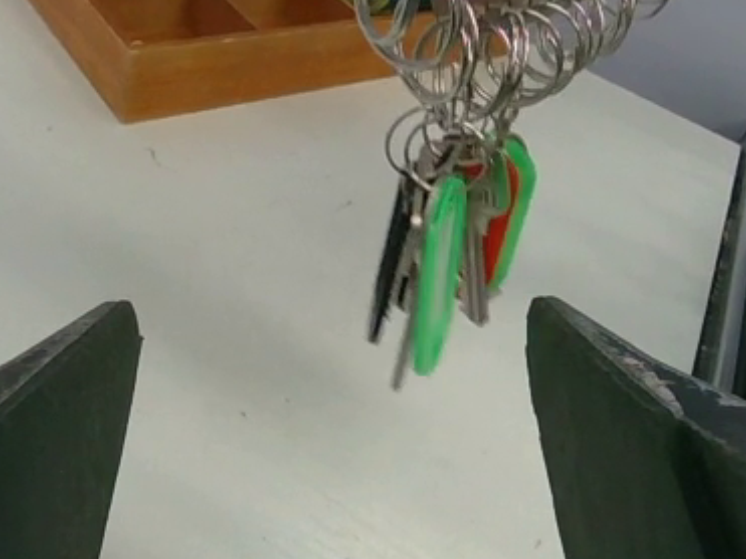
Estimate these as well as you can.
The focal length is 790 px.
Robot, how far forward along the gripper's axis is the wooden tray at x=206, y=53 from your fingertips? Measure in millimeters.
278 millimeters from the fingertips.
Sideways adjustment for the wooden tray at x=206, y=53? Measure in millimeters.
73 millimeters left.
